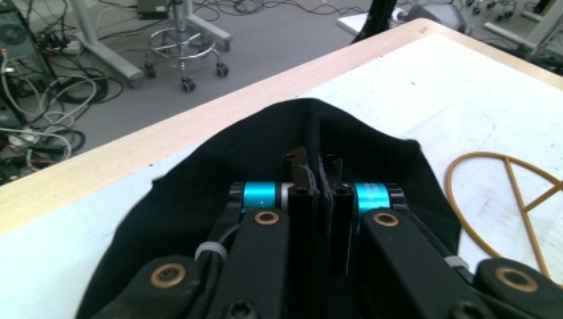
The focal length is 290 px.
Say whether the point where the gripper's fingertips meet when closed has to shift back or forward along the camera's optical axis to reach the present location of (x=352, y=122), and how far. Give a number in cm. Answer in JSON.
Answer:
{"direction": "forward", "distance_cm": 5.3}

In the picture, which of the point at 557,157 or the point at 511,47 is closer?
the point at 557,157

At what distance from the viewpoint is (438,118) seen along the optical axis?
15.14 inches

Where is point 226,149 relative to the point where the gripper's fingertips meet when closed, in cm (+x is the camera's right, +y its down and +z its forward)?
(-3.9, -1.3, 3.8)

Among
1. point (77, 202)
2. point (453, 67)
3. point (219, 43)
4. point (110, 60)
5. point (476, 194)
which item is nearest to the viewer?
point (77, 202)

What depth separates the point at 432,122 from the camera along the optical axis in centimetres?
37.7

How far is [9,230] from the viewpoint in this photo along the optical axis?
22.5 centimetres

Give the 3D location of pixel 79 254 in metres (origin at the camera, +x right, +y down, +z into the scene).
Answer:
(-0.154, 0.072, 0.218)

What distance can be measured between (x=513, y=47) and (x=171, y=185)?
9.327 ft

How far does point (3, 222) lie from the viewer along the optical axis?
234mm

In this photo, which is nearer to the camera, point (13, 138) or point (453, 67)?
point (453, 67)

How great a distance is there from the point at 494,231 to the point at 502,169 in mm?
99

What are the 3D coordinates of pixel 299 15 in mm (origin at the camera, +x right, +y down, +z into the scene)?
(128, -1048, 2087)

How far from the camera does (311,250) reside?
8.4cm

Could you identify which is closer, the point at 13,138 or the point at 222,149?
the point at 222,149

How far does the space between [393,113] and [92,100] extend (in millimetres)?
1314

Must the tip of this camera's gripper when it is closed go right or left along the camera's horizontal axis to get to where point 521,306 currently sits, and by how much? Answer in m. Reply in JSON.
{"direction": "right", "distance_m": 0.031}

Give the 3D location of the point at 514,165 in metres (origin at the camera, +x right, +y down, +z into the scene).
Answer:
(0.278, 0.007, 0.341)

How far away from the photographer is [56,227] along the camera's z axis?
0.229 meters

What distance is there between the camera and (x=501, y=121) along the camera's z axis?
397 millimetres

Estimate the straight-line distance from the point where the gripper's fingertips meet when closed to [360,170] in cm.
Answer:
6.8

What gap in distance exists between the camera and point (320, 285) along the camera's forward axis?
8.2cm

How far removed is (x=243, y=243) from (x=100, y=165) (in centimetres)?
28.5

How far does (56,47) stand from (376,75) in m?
1.666

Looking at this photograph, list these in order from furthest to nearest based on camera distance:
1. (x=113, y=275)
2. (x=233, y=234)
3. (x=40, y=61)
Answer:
(x=40, y=61) > (x=113, y=275) > (x=233, y=234)

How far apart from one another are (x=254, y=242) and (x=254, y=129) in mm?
104

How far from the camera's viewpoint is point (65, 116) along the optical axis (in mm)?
1166
